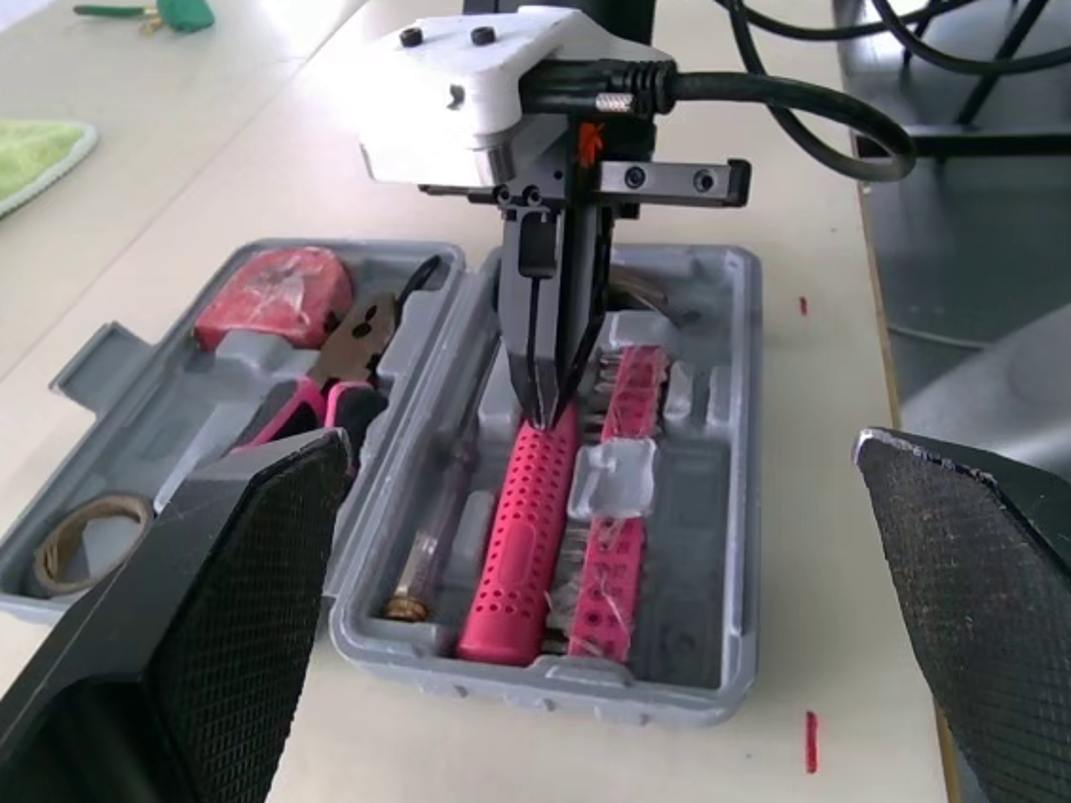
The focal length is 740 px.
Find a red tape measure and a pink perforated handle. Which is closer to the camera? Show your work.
Red tape measure: pixel (274, 304), depth ≈ 31.8 cm
Pink perforated handle: pixel (525, 543), depth ≈ 22.3 cm
Comparison: 22.3 < 31.8
Closer to the camera: pink perforated handle
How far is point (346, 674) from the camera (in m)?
0.215
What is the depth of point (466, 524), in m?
0.241
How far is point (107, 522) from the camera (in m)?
0.259
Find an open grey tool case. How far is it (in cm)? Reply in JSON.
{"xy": [724, 568], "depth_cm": 22.5}
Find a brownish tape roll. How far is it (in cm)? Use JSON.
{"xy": [78, 545], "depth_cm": 25.2}
